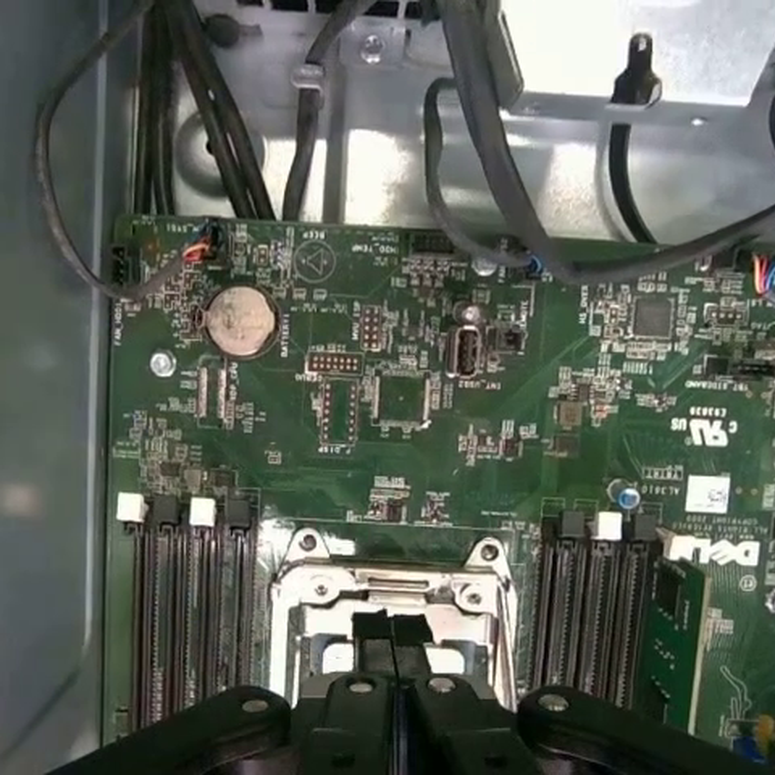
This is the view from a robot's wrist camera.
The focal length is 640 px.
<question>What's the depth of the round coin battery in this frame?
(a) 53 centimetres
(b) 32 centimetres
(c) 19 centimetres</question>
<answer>c</answer>
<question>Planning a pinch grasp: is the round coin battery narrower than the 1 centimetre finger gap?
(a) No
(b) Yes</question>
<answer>a</answer>
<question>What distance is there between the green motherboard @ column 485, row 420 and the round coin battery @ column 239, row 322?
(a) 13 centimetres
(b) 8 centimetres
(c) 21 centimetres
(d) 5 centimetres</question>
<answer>b</answer>
